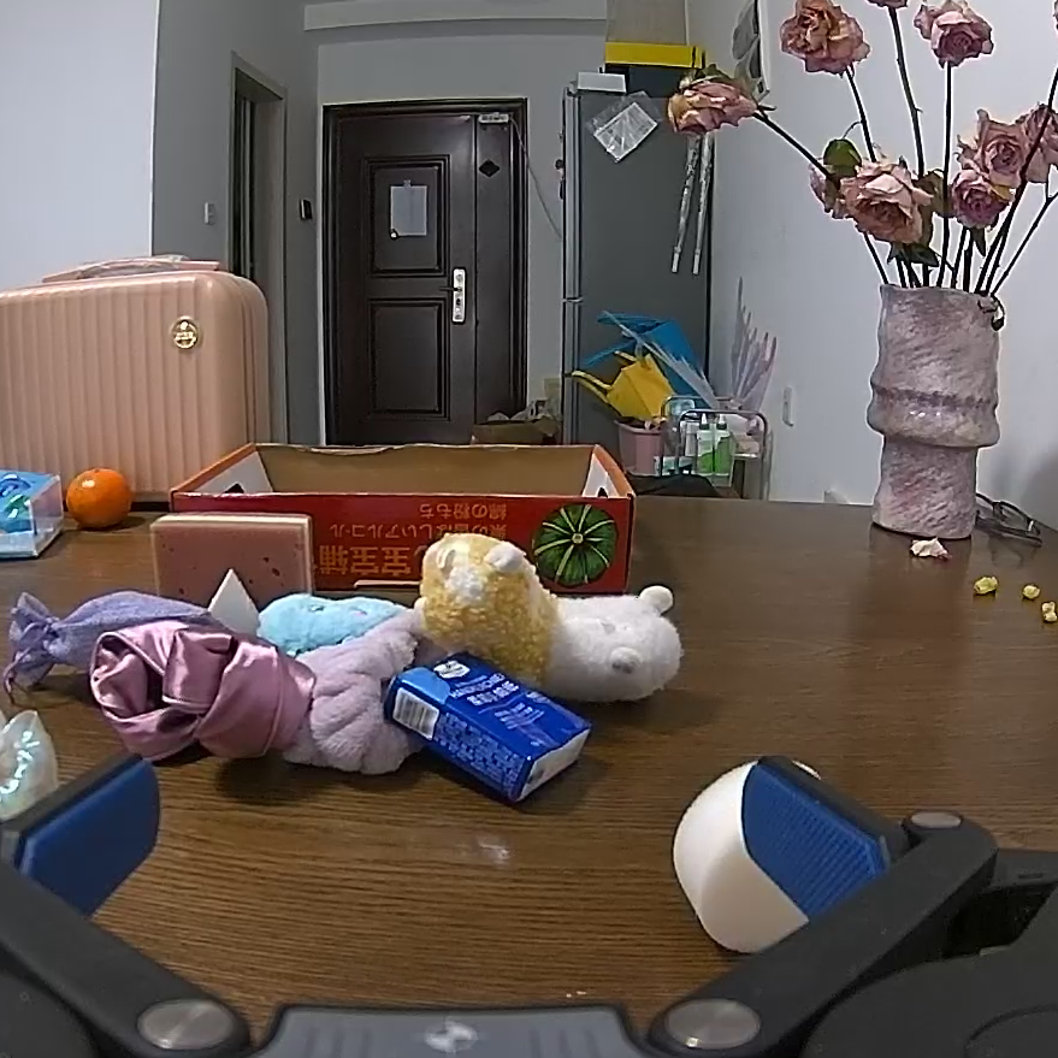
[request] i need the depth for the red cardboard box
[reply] 0.601m.
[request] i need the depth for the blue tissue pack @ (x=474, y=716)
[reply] 0.361m.
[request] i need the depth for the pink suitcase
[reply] 0.821m.
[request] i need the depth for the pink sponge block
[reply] 0.530m.
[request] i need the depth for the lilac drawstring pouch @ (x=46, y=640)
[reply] 0.442m.
